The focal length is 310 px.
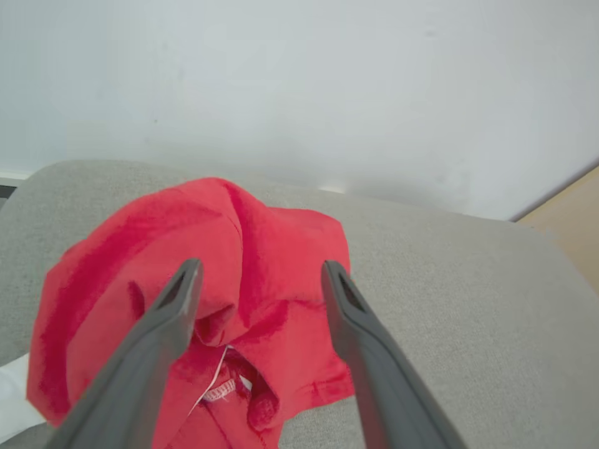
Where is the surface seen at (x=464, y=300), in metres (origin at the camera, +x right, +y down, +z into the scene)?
(0.195, 0.091, 0.376)

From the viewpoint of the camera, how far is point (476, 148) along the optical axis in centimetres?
66.8

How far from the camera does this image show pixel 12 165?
49.8cm

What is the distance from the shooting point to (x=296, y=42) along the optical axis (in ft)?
1.497

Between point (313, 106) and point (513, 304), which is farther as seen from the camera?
point (313, 106)

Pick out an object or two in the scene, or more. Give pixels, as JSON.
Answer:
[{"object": "clothing", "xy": [116, 268]}]

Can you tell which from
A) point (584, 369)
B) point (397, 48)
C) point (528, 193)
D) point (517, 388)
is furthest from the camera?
point (528, 193)

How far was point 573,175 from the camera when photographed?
0.777 m

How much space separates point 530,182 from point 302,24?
663mm

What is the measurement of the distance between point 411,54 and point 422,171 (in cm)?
26.1

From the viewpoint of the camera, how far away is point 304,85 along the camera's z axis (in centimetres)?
50.8

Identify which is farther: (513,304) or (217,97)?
(217,97)

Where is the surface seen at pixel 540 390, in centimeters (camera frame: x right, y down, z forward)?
(25.8, 17.8, 33.1)

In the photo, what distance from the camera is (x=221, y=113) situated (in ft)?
1.688

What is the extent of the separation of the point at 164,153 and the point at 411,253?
0.450 m

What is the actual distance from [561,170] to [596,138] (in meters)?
0.088

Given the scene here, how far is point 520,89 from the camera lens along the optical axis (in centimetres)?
58.1

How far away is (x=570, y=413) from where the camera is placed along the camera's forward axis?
0.327 meters
